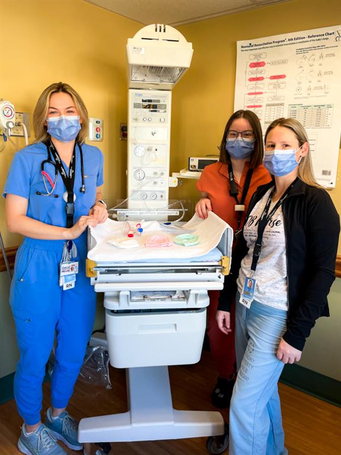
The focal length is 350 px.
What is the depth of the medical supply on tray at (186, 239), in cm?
143.0
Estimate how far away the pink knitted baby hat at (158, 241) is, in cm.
140.0
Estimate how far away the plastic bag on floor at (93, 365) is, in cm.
230.5
